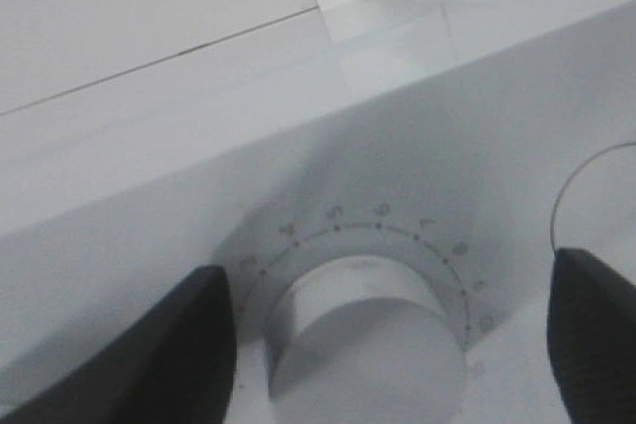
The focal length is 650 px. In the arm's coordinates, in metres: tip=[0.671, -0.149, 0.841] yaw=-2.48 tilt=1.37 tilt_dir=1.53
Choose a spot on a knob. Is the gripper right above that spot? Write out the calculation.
Knob: at (367, 355)
Going straight down, the gripper lands at: (376, 305)
Offset right in the picture ≈ 0.008 m
Offset up in the picture ≈ 0.004 m
Picture right, in the arm's axes = (cos(yaw), sin(yaw)) = (cos(-2.48), sin(-2.48)) = (-0.789, -0.614)
Picture up, in the arm's axes = (-sin(yaw), cos(yaw)) = (0.614, -0.789)
Move = offset right × picture right + offset up × picture up = 0.008 × (-0.789, -0.614) + 0.004 × (0.614, -0.789) = (-0.004, -0.008) m
Goal = tip + move = (0.671, -0.149) + (-0.004, -0.008) = (0.667, -0.157) m
Distance to move = √((-0.004)² + (-0.008)²) = 0.009 m
Lined up (within 0.02 m)? 0.009 < 0.02, so yes
